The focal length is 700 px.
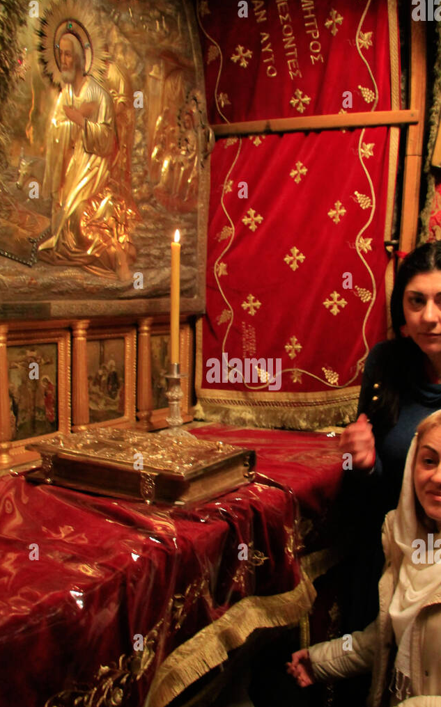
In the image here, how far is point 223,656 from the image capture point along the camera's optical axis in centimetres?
152

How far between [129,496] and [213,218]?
158cm

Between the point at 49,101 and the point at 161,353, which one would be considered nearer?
the point at 49,101

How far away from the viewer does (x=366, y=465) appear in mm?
2009

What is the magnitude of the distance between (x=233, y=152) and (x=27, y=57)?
106cm

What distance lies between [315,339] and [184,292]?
0.55 m

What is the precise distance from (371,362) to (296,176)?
36.3 inches

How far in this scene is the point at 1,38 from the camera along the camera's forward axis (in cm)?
91

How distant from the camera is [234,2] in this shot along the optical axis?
2798mm

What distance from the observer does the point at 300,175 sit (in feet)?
9.14

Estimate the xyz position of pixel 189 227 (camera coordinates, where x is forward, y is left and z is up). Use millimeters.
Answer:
(2815, 123, 496)

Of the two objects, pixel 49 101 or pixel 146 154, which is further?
pixel 146 154

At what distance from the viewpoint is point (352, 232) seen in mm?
2733

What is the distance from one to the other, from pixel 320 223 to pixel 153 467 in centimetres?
148

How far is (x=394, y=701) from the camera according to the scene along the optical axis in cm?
164

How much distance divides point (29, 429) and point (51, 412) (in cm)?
10

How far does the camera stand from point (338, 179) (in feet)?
9.00

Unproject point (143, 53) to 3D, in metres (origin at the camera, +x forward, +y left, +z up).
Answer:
(2.52, 0.27, 1.04)

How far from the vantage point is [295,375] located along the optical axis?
2.75 m

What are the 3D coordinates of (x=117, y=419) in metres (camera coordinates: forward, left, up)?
(2.45, 0.36, -0.23)
